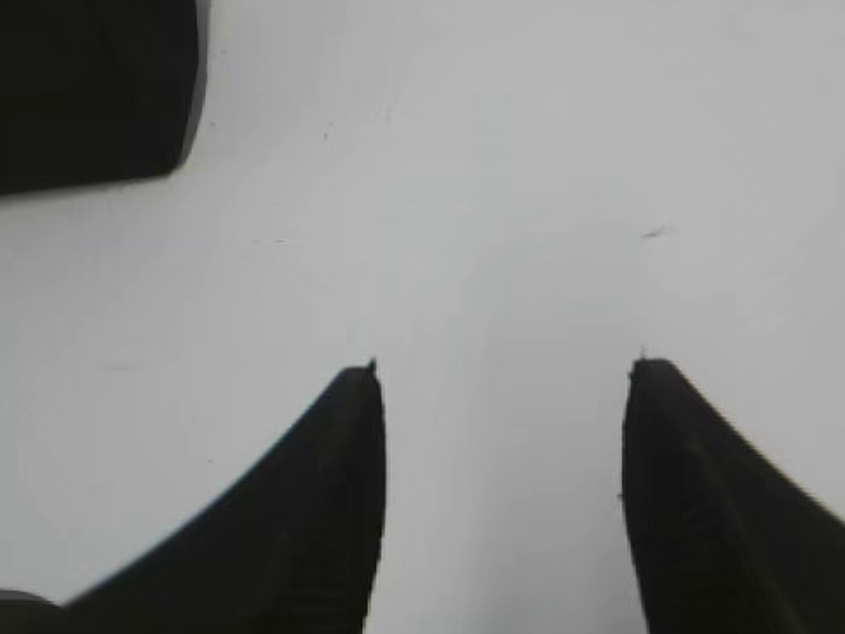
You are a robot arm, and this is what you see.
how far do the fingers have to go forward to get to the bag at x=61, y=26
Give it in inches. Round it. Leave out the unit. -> 10
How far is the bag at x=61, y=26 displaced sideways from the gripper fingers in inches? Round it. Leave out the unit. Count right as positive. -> -7
